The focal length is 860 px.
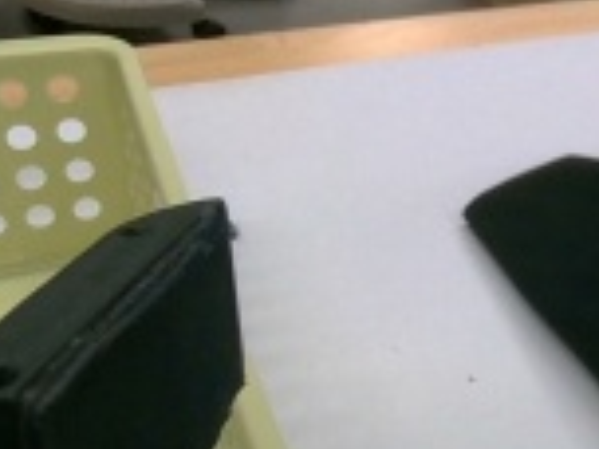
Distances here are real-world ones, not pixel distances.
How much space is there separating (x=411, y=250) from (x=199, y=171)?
0.345 feet

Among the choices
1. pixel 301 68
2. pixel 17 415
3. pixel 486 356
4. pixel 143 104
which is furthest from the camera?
pixel 301 68

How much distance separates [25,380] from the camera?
0.068 meters

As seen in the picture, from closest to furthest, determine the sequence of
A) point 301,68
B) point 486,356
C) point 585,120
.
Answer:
1. point 486,356
2. point 585,120
3. point 301,68

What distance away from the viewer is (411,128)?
41.7 centimetres

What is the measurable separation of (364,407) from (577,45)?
12.05 inches

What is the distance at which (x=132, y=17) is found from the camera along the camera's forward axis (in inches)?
71.78

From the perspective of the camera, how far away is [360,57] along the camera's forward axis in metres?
0.524

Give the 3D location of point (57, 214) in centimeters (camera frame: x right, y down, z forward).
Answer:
(-8.1, -0.4, 32.7)

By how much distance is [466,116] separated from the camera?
42.5 cm

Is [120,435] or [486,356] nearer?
[120,435]

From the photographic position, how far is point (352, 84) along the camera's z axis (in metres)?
0.454

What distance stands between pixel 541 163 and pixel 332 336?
0.480 feet

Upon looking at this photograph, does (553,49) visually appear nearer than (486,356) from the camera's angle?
No

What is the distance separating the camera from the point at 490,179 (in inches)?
14.92

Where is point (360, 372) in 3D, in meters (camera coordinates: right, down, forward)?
(0.021, 0.049, 0.289)

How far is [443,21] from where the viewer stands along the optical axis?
568mm

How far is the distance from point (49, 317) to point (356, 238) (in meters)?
0.274

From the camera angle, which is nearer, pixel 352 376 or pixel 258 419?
pixel 258 419

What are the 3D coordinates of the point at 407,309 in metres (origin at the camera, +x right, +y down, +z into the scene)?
(0.040, 0.031, 0.312)

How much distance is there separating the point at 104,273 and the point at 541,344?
233 mm

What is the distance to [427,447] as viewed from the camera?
262 mm
